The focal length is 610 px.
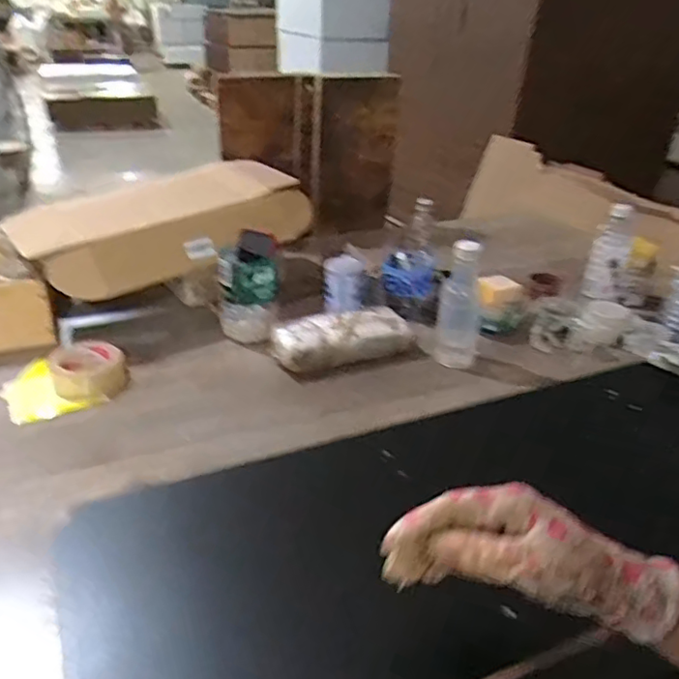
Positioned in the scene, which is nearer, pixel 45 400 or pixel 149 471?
pixel 149 471

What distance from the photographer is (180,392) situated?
3.286 ft

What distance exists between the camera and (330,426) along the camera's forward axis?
95.9 centimetres

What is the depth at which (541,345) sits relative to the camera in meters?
1.182

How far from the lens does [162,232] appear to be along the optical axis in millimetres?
1077

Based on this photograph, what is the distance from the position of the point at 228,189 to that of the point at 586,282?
77.6 cm

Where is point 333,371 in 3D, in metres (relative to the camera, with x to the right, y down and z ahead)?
(-0.011, 0.055, 1.044)

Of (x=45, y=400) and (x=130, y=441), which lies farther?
(x=45, y=400)

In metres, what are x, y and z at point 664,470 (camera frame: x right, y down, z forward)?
(0.360, 0.145, 0.676)

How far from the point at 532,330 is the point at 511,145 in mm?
1214

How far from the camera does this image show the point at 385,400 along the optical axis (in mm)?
1005

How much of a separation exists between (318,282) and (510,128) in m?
1.474

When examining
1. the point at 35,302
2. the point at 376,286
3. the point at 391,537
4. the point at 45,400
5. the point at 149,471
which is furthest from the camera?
the point at 376,286

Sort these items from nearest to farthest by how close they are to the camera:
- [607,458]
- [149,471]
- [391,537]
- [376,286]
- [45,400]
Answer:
1. [391,537]
2. [607,458]
3. [149,471]
4. [45,400]
5. [376,286]

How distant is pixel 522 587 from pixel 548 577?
0.016 metres

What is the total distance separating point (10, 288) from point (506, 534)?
3.115 feet

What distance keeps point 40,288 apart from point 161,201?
1.188 feet

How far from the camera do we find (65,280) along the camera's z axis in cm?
102.3

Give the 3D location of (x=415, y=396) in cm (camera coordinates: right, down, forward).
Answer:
(12.7, 9.4, 102.1)

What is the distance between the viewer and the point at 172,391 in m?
1.002

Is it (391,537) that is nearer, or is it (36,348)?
(391,537)

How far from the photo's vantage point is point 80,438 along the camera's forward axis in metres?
0.862

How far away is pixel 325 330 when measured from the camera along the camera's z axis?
1.059 m
